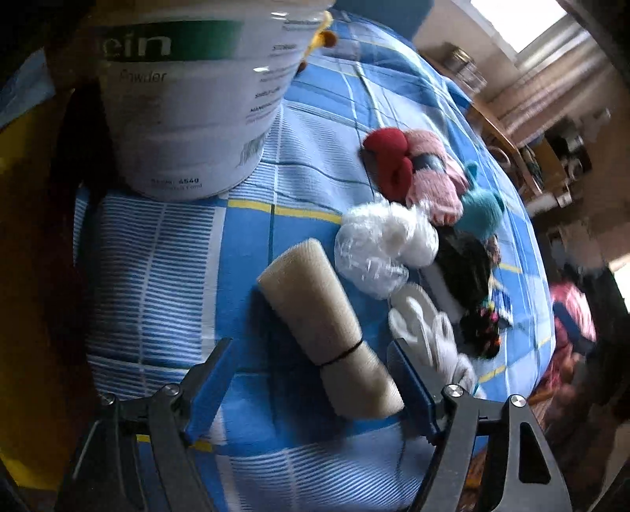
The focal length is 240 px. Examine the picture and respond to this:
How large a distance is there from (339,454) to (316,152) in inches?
9.47

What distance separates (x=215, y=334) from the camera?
127mm

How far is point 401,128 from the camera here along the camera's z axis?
28.2 centimetres

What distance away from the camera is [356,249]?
15.3 centimetres

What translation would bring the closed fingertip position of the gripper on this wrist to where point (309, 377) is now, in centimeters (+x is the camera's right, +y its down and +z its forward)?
(-0.2, 2.8, 0.9)

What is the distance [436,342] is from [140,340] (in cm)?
18.8

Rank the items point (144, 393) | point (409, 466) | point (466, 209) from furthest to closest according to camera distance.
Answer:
point (466, 209) → point (409, 466) → point (144, 393)

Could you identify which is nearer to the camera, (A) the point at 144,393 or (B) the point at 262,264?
(A) the point at 144,393

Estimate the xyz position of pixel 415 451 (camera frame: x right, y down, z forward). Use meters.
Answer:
(0.084, 0.145, 0.145)

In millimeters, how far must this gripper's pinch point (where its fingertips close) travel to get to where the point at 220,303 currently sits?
57

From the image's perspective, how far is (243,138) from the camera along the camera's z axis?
0.12 metres

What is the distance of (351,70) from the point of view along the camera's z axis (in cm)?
30.1

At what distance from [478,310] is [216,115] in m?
0.24

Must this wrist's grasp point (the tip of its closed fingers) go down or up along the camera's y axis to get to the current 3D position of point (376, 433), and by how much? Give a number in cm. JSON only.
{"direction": "down", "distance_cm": 7.7}

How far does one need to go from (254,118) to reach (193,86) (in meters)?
0.05

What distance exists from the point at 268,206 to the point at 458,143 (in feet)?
1.33

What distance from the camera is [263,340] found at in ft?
0.45

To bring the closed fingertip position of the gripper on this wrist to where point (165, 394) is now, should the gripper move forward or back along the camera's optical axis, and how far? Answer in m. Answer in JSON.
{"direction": "back", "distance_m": 0.066}

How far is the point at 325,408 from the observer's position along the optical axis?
136 mm

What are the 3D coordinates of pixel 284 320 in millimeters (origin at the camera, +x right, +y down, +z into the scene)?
(-15, 25, 132)

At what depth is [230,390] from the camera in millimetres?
120

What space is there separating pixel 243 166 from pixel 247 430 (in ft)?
0.54

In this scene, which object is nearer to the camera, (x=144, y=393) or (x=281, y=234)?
(x=144, y=393)

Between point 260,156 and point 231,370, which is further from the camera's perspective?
point 260,156

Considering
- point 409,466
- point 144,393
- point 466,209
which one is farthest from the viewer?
point 466,209

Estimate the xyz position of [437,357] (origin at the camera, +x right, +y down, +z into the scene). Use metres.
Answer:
(0.088, 0.058, 0.147)

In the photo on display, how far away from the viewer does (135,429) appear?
0.169ft
